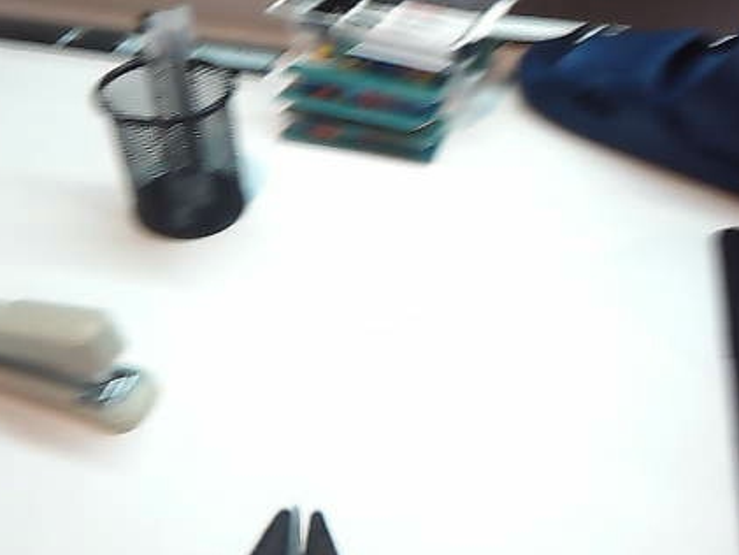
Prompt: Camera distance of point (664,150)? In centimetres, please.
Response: 57.7 centimetres

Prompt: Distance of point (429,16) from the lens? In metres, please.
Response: 0.633 metres

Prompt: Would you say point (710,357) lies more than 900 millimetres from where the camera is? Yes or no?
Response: No

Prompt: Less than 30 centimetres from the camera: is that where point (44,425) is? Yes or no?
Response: No

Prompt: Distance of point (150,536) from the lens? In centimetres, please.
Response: 38.8 centimetres

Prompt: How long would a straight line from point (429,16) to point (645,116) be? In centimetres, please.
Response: 18.8 centimetres

